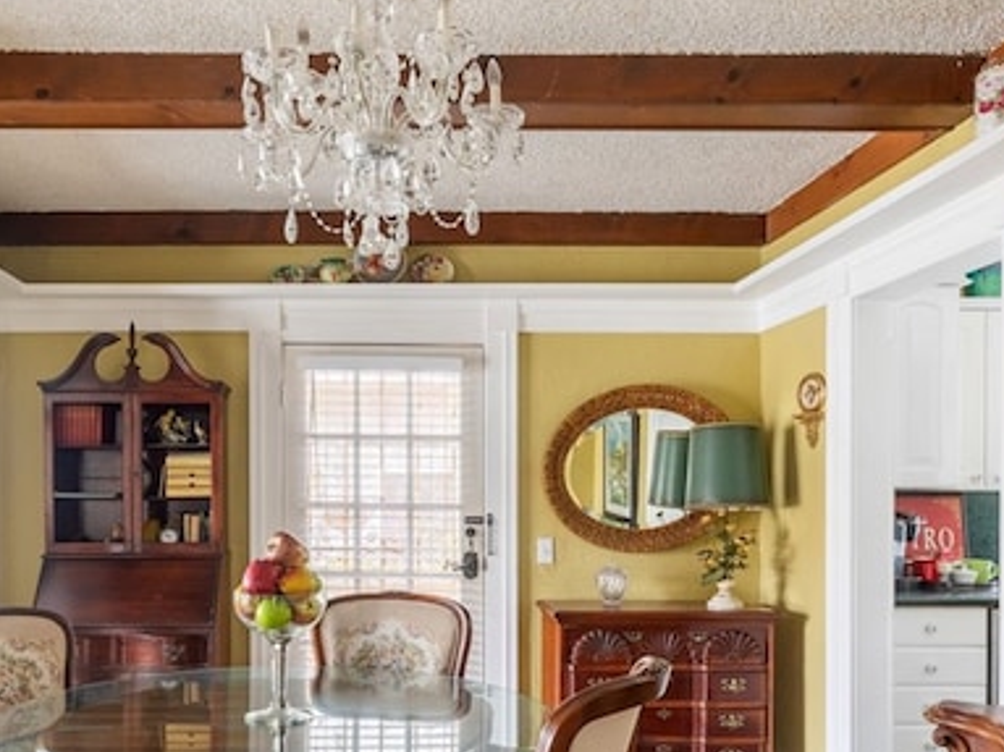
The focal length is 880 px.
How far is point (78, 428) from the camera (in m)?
3.936
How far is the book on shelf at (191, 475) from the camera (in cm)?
394.3
